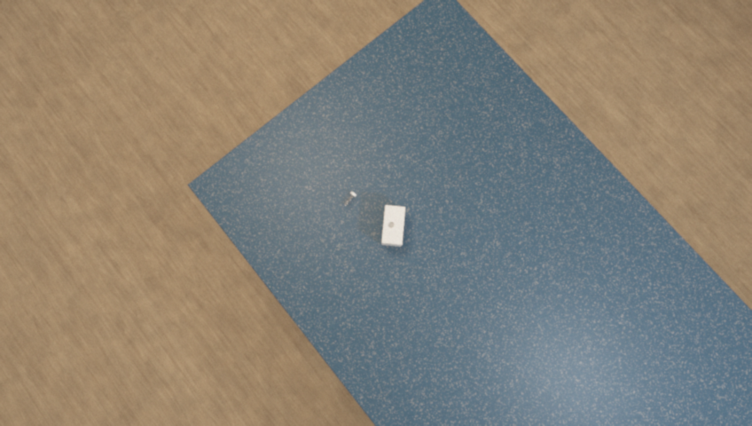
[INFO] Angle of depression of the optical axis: 81°
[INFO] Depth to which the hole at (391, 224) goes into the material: 0.7 centimeters
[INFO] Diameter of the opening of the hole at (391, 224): 1.1 centimeters
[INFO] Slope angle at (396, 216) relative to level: 0°
